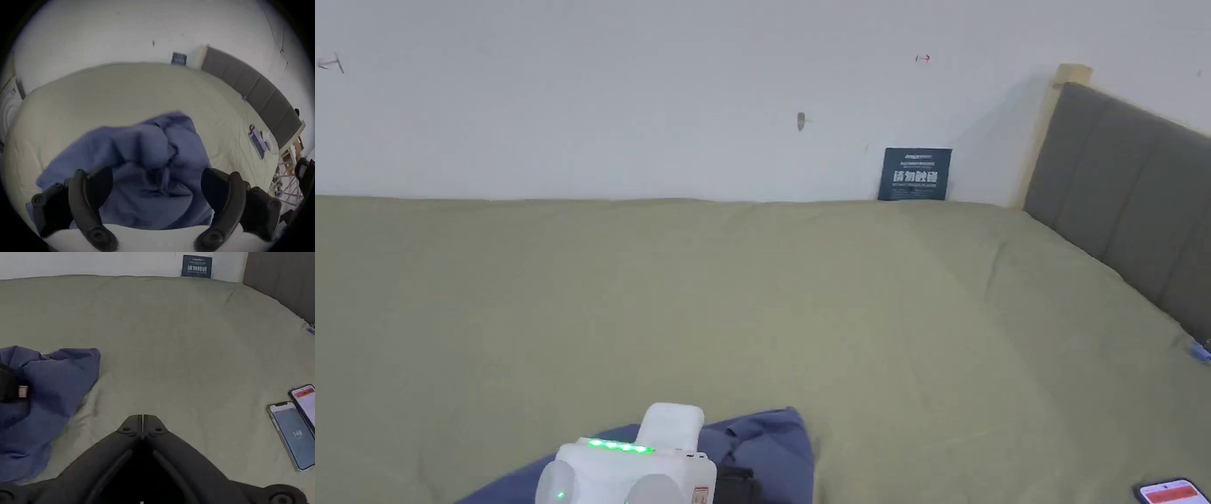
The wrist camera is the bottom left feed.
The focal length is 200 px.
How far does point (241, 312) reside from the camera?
2.133 ft

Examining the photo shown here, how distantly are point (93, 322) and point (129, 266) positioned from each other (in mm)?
619

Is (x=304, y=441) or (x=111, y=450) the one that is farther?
(x=304, y=441)

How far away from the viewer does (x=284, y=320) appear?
600mm

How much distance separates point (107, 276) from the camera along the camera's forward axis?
917 millimetres

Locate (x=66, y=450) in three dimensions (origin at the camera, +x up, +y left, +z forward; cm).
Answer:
(-10.9, 12.5, 26.5)

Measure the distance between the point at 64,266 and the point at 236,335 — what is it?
942 millimetres

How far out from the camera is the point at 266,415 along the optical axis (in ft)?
1.138

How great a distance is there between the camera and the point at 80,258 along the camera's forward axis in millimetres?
891

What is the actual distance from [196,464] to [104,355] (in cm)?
38.3

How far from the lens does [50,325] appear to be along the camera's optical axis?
1.620 ft

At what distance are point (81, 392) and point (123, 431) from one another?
0.248m

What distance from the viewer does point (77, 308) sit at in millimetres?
591

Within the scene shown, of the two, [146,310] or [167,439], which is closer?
[167,439]

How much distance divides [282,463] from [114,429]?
0.887ft

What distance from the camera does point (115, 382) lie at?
1.226ft

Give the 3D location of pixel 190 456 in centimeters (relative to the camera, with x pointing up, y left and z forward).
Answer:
(-3.2, -1.4, 8.1)

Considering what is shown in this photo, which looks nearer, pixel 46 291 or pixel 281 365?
pixel 281 365

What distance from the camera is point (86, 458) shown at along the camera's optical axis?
7.8cm

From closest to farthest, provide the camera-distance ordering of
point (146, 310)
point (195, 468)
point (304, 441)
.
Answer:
point (195, 468)
point (304, 441)
point (146, 310)

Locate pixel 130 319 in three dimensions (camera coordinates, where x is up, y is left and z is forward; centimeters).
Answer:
(16.5, 7.5, 56.0)

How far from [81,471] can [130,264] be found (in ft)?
3.600

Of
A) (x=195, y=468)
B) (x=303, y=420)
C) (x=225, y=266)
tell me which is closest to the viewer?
(x=195, y=468)
